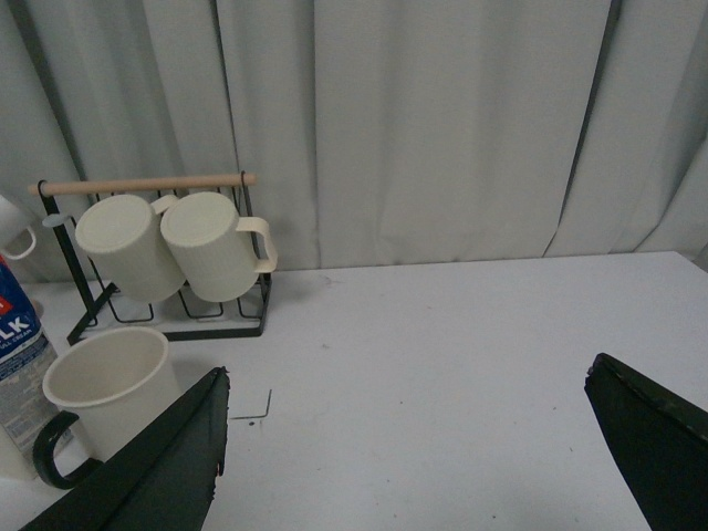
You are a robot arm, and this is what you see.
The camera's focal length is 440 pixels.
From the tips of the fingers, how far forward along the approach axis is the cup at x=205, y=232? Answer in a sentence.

The remaining forward travel before the fingers are even with the cup at x=205, y=232 is 12.1 in.

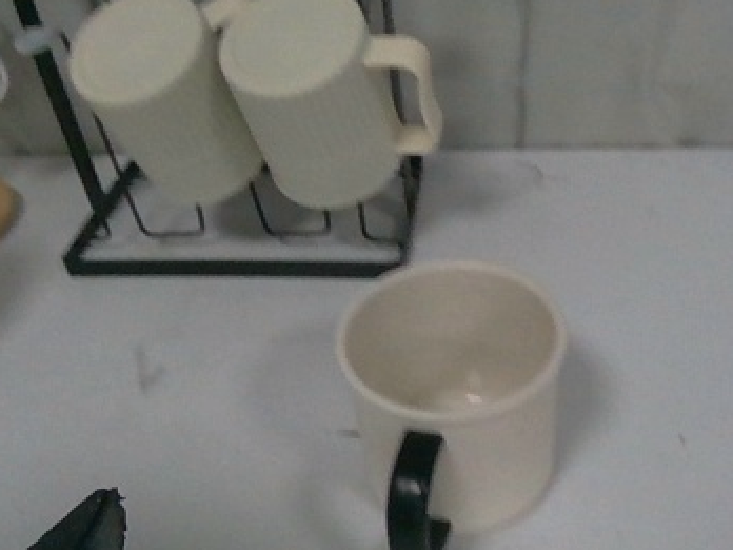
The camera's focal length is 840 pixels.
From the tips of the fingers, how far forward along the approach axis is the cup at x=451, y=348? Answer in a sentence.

The remaining forward travel before the fingers are even with the cup at x=451, y=348 is 10.6 in.

